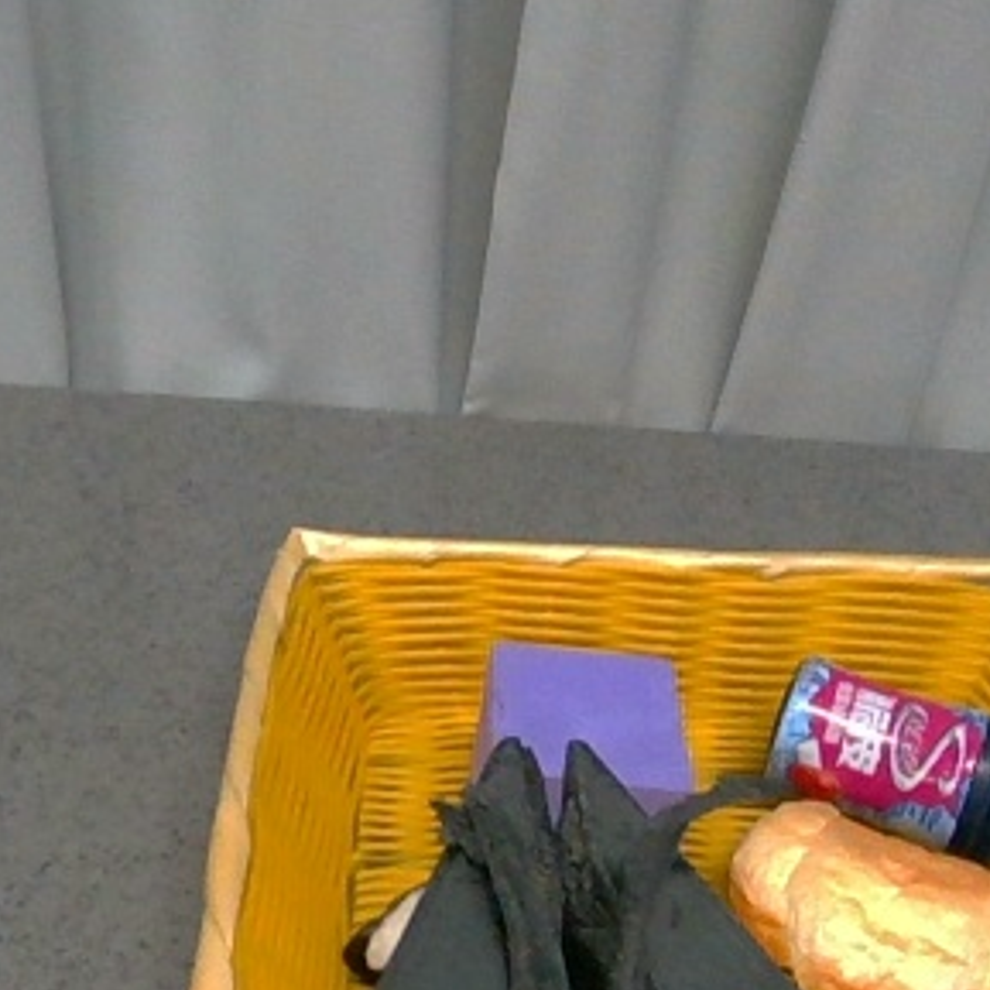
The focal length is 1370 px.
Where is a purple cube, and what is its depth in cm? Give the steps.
Pixel: (584, 714)
Opposite edges: (481, 726), (683, 726)
Size in pixels = 683 - 481 = 202 px
Real size ≈ 6.1 cm
Distance = focal length × real size / size in pixels = 1370 × 6.1 / 202 = 41.4 cm
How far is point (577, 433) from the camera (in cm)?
68.0
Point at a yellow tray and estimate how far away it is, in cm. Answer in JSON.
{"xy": [234, 895], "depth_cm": 34.4}
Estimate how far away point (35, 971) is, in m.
0.403
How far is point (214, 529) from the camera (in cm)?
59.5
